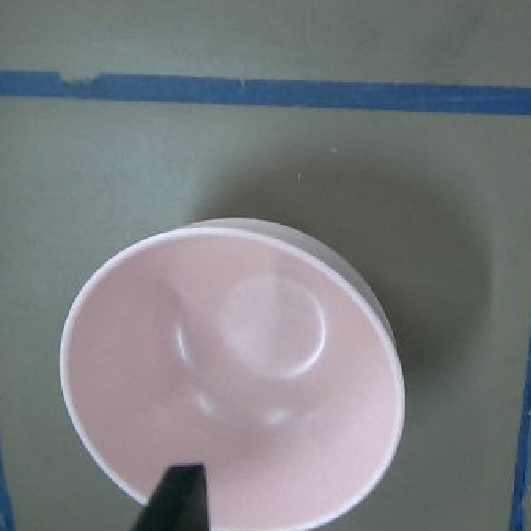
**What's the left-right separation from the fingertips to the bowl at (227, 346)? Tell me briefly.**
Around 7.2 cm to the left.

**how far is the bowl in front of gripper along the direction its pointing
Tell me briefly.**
13.5 cm more.

